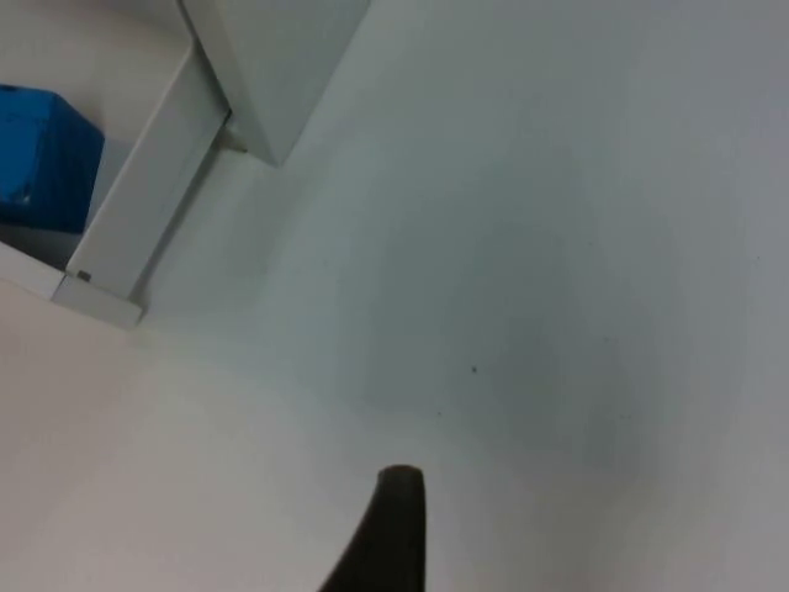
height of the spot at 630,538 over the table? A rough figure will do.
About 0.00 m.
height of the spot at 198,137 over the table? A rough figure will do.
About 0.05 m.
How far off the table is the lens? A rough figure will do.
About 0.35 m.
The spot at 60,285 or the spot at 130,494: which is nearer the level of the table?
The spot at 130,494.
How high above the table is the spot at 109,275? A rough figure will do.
About 0.05 m.
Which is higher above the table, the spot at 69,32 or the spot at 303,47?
The spot at 303,47.
